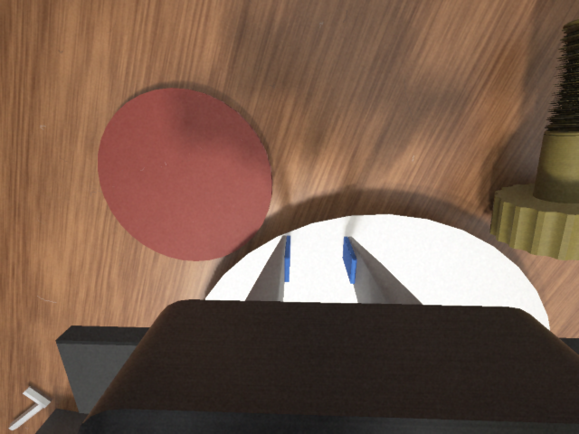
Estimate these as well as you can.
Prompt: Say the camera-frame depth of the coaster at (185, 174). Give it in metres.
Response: Close to 0.15 m.

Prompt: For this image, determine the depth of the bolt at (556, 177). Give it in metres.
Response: Depth: 0.12 m.

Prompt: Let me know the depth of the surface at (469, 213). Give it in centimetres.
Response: It's roughly 15 cm from the lens.

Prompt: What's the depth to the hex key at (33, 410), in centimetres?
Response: About 21 cm.

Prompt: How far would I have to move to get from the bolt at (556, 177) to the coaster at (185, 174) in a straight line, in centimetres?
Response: Somewhere around 17 cm.

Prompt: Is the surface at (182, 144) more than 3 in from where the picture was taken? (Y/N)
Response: Y

